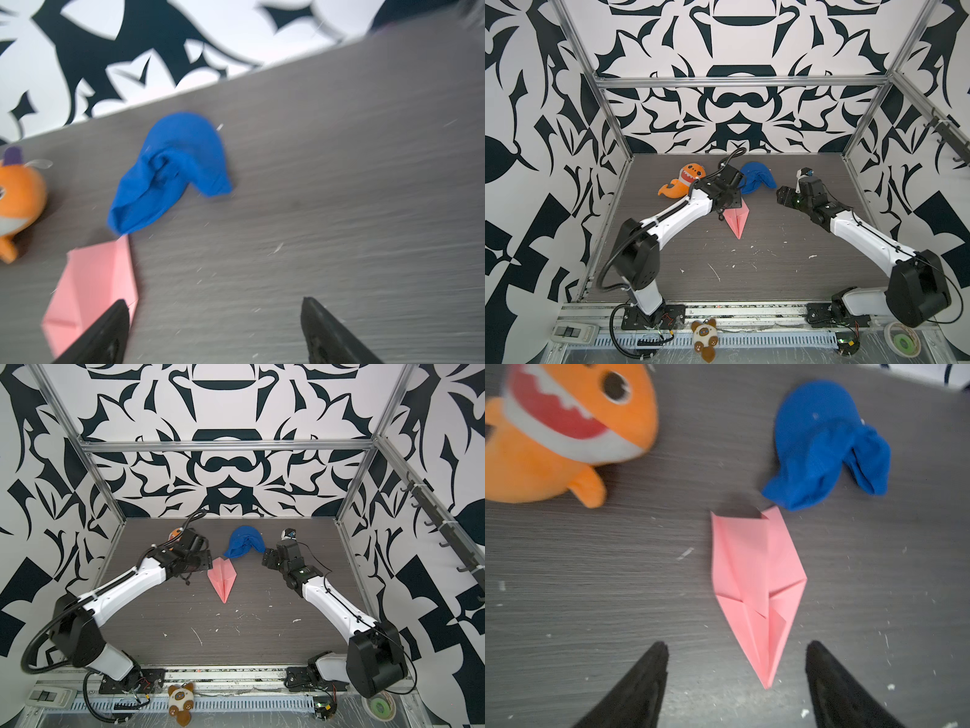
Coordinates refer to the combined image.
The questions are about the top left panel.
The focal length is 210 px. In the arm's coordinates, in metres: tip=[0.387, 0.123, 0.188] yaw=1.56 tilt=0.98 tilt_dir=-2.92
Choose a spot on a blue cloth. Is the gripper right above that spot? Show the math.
Blue cloth: at (171, 174)
Going straight down, the gripper lands at: (261, 304)
Gap right in the image ≈ -0.115 m
Gap up in the image ≈ 0.167 m
Image right, in the arm's axes = (cos(yaw), sin(yaw)) = (cos(1.56), sin(1.56)) = (0.011, 1.000)
Image up, in the arm's axes = (-sin(yaw), cos(yaw)) = (-1.000, 0.011)
Move = gap right × image right + gap up × image up = -0.115 × (0.011, 1.000) + 0.167 × (-1.000, 0.011) = (-0.168, -0.113) m
Goal = tip + move = (0.387, 0.123) + (-0.168, -0.113) = (0.219, 0.010) m
Distance to move = √((-0.168)² + (-0.113)²) = 0.202 m
Lined up (within 0.02 m)? 0.202 ≥ 0.02, so no
